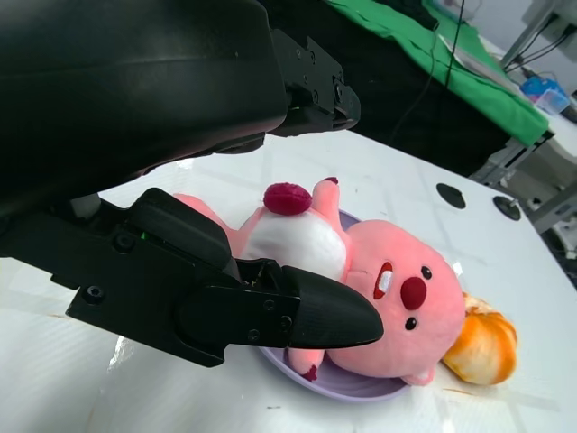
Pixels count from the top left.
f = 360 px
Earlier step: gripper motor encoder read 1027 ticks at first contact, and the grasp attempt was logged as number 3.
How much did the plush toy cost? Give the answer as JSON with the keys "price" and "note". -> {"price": null, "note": "The price can't be told from the photo."}
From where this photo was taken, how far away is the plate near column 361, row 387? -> 26.7 cm.
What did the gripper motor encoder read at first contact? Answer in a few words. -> 1027 ticks
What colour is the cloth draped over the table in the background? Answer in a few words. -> Bright green
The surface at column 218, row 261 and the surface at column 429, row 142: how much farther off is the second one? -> 78.1 cm.
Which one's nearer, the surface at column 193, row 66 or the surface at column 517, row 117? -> The surface at column 193, row 66.
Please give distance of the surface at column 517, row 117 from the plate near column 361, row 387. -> 80.4 cm.
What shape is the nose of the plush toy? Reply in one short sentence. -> The plush toy's nose is round.
